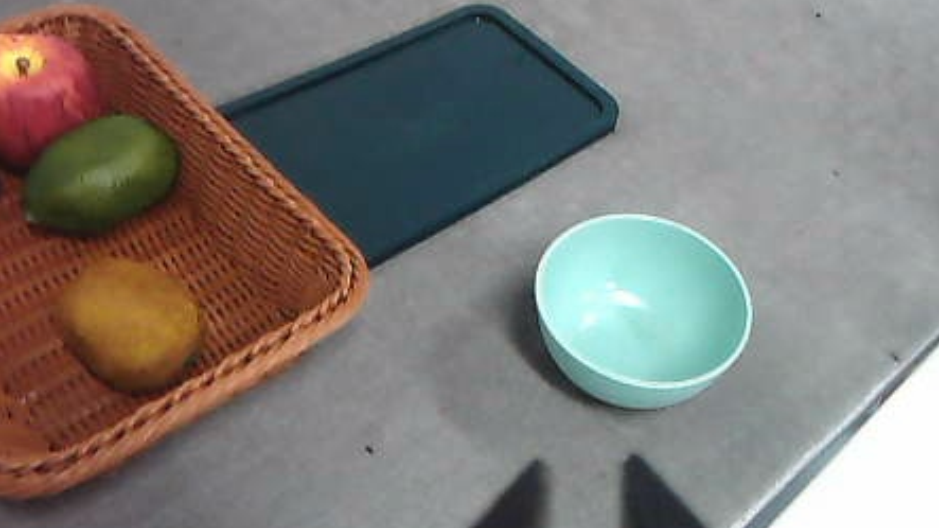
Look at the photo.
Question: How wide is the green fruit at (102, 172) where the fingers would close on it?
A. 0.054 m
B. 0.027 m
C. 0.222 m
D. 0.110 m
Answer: A. 0.054 m

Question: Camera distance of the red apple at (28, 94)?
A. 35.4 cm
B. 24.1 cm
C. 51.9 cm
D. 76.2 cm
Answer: C. 51.9 cm

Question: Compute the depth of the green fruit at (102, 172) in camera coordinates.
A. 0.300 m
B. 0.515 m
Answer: B. 0.515 m

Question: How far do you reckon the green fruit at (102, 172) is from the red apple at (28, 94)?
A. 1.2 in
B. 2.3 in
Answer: B. 2.3 in

